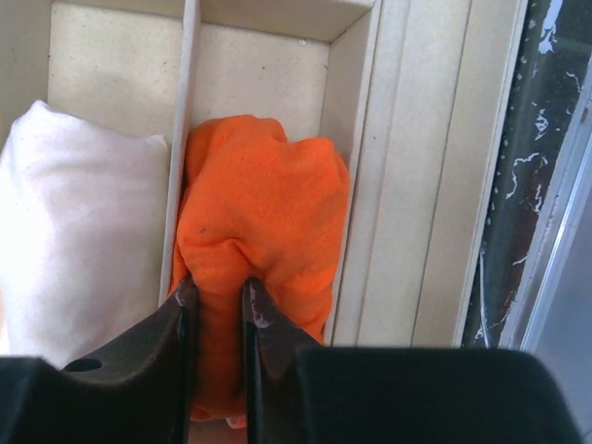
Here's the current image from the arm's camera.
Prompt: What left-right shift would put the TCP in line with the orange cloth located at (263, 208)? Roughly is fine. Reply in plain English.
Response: The lateral shift required before the jaws line up with the orange cloth is 14 mm to the right.

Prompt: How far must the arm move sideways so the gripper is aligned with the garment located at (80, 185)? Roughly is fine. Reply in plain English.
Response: Measured left/right from the fingertips, the garment located at (80, 185) sits 44 mm to the left.

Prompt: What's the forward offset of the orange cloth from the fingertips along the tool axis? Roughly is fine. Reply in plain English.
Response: To be level with the orange cloth, the gripper must still advance 7 mm.

